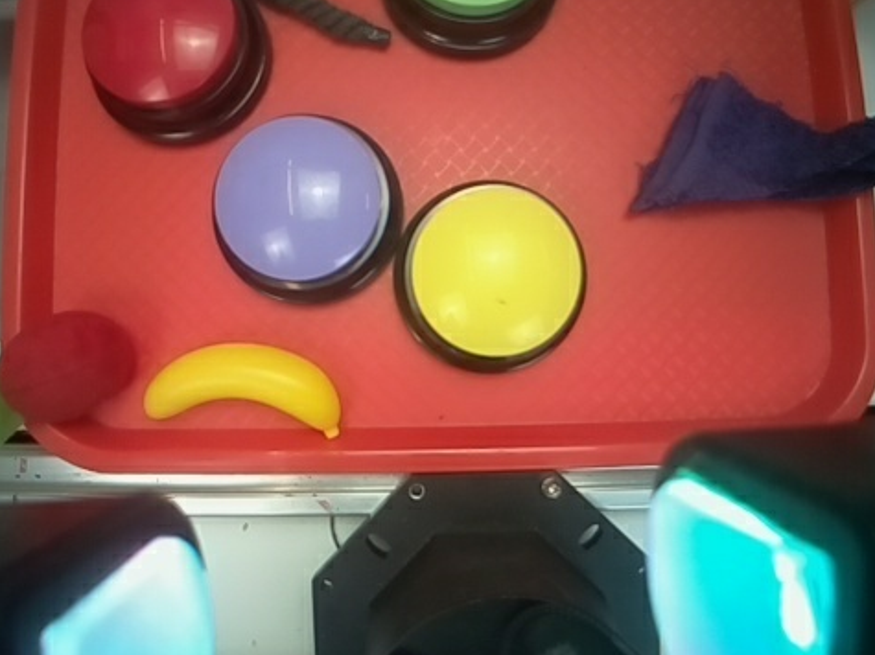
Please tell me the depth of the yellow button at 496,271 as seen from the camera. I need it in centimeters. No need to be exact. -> About 25 cm.
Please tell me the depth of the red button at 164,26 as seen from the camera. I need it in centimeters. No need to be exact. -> About 25 cm.
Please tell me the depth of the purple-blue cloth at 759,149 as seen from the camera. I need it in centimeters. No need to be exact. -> About 28 cm.
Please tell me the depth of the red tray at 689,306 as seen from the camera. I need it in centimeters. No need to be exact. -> About 28 cm.
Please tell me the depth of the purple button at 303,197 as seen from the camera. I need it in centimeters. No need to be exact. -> About 25 cm.
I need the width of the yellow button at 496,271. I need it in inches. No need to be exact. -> About 3 in.
